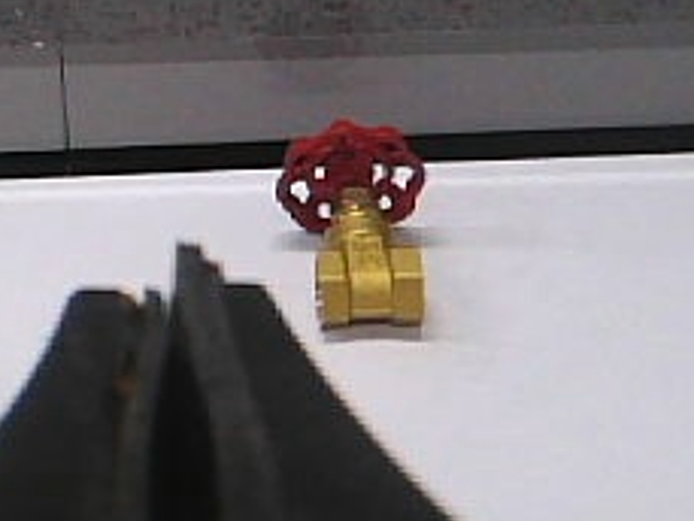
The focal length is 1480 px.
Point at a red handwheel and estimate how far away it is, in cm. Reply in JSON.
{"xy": [353, 155], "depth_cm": 51.2}
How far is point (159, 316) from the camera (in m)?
0.122
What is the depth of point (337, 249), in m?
0.490
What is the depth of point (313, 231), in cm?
53.2
